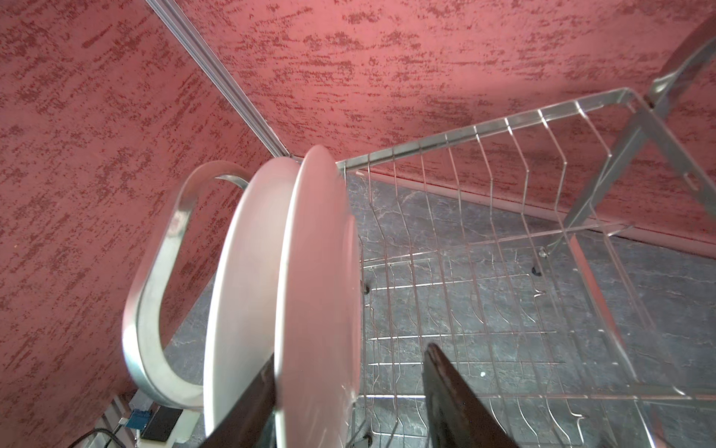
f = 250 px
1. What three-part shift, in the hand's frame, reaches the plate located at x=242, y=310?
left 41 mm, then up 19 mm, then forward 6 mm
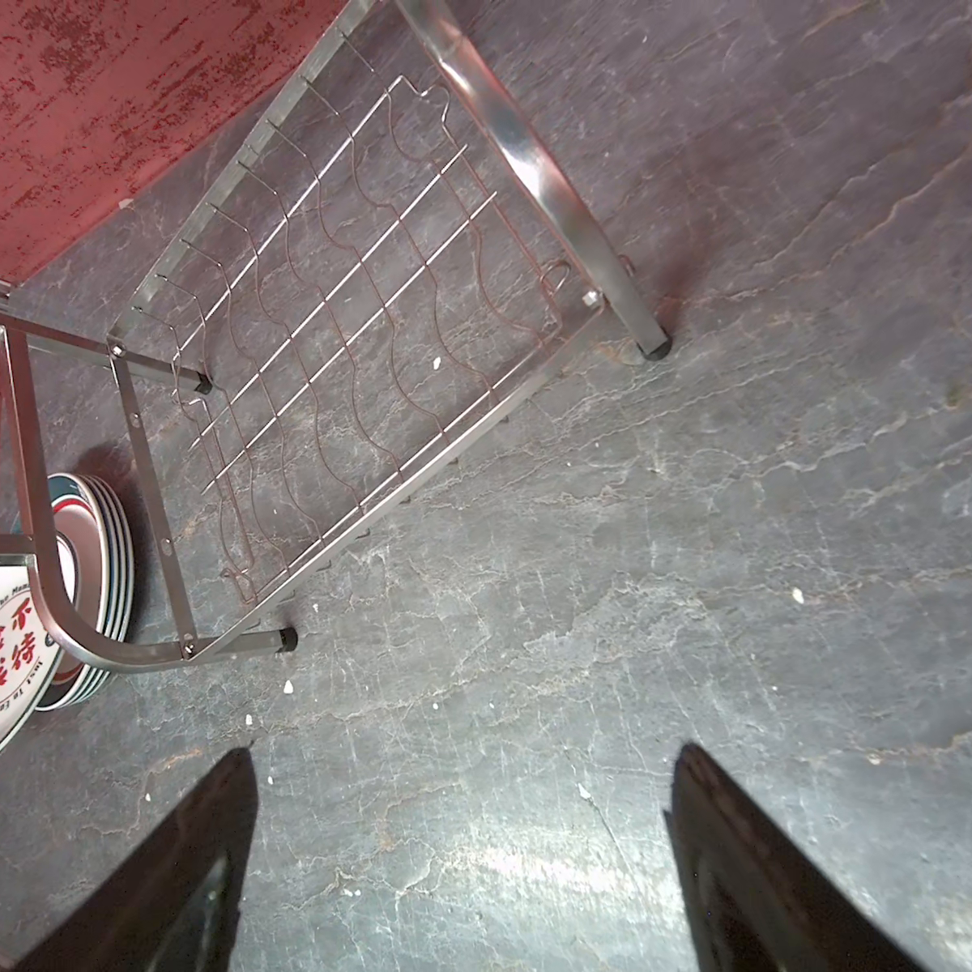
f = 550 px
2. What three-part shift, in the hand's frame, reaches the dish rack located at x=391, y=271?
left 48 mm, then up 36 mm, then forward 347 mm
